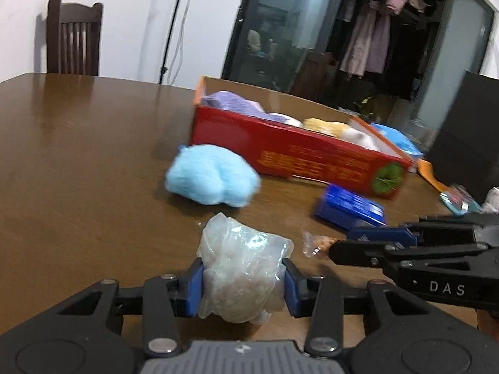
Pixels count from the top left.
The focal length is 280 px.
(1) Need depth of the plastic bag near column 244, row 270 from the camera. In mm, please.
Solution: 133 millimeters
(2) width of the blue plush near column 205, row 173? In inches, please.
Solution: 3 inches
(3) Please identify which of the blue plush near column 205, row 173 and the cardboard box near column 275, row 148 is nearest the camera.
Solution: the blue plush
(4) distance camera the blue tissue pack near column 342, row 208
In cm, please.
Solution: 27 centimeters
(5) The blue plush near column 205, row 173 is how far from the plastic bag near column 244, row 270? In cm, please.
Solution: 13 centimeters
